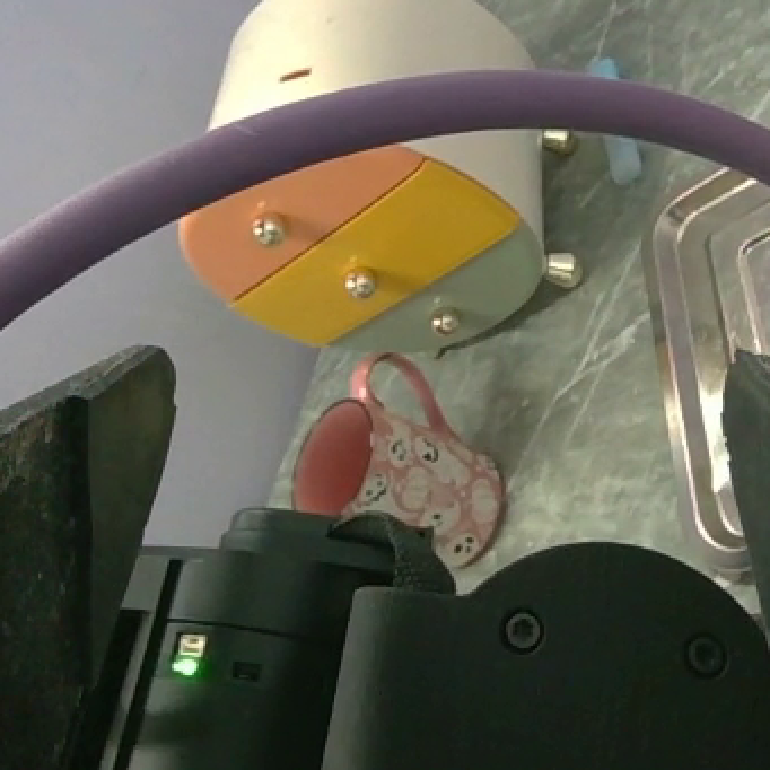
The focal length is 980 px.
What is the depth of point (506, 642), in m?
0.144
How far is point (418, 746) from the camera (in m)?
0.137
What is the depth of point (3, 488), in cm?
9.8
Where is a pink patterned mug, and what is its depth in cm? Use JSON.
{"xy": [396, 466], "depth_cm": 61.3}
